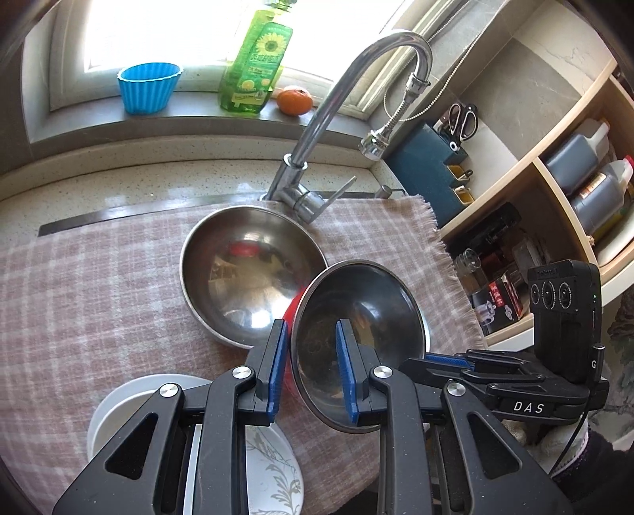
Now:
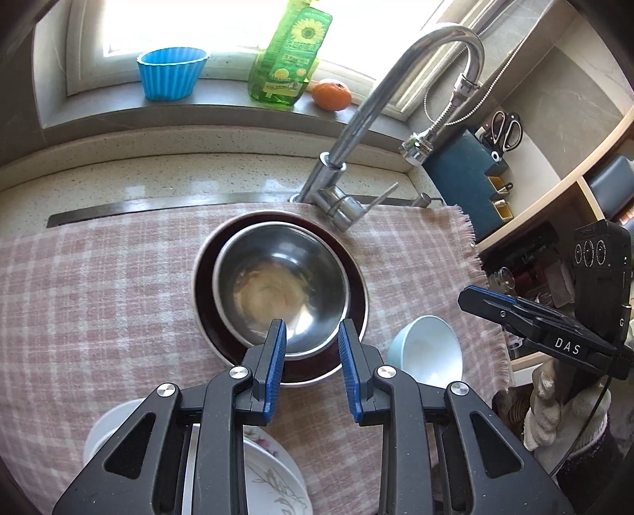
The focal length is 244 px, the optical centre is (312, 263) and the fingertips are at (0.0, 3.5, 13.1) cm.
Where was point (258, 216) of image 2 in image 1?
[231, 212]
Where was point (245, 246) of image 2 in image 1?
[222, 238]
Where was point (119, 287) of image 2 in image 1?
[112, 283]
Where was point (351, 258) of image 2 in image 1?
[316, 246]
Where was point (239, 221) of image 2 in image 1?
[216, 218]
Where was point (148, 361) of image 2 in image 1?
[142, 347]
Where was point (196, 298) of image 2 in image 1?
[185, 287]
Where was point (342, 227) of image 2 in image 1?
[307, 219]
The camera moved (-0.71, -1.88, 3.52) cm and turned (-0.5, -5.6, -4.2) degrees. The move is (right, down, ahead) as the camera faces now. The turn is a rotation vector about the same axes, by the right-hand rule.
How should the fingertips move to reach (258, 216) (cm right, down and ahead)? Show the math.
In image 1: (231, 212)
Lens distortion: too large to triangulate
Estimated depth ≈ 20.2 cm
Right of the camera ≈ -4.7 cm
Down from the camera ≈ -4.0 cm
From the fingertips = (right, down, depth) − fingertips = (-4.7, -4.0, 20.2) − (0.0, 3.5, 13.1) = (-4.7, -7.5, 7.1) cm
Is that point where the fingertips would close? no
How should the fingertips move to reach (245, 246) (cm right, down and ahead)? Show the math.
In image 1: (222, 238)
Lens distortion: too large to triangulate
Estimated depth ≈ 19.3 cm
Right of the camera ≈ -5.5 cm
Down from the camera ≈ -1.4 cm
From the fingertips = (right, down, depth) − fingertips = (-5.5, -1.4, 19.3) − (0.0, 3.5, 13.1) = (-5.5, -4.9, 6.2) cm
Is that point where the fingertips would close? no
